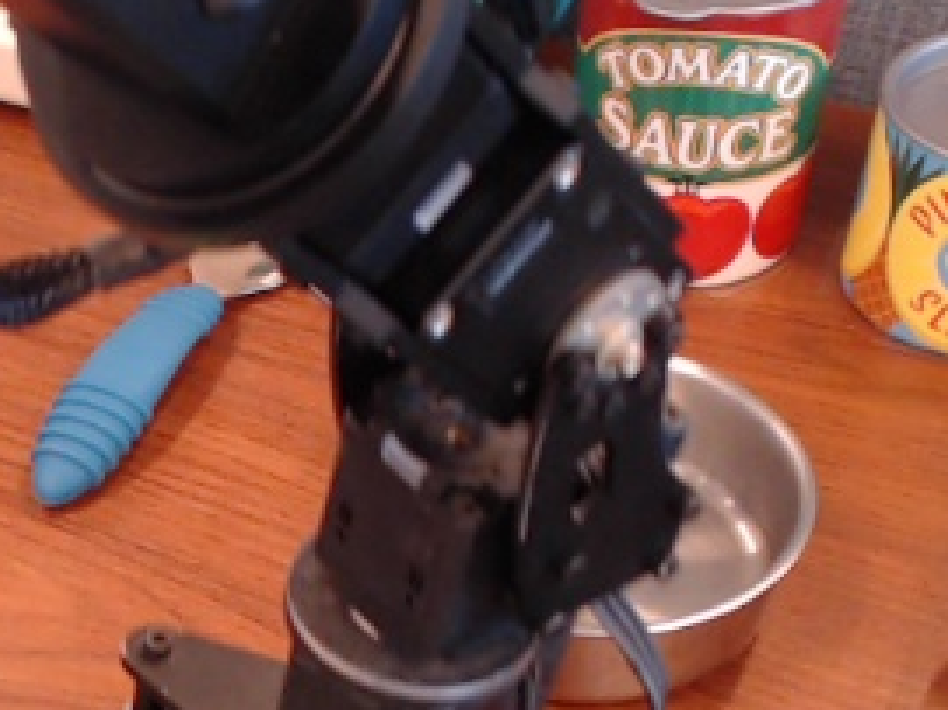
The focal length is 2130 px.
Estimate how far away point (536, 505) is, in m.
0.28
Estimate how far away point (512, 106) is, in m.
0.23
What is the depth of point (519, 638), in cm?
32.3
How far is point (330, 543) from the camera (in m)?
0.32
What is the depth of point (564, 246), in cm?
24.7
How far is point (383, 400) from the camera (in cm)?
30.4
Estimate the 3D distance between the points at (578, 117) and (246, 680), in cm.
15.7
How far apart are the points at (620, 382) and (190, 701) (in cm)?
11.6
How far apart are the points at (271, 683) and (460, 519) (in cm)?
8.6
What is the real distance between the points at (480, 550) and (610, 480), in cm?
2.0
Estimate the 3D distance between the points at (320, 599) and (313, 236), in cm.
10.2
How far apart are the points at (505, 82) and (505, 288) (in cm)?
2.5
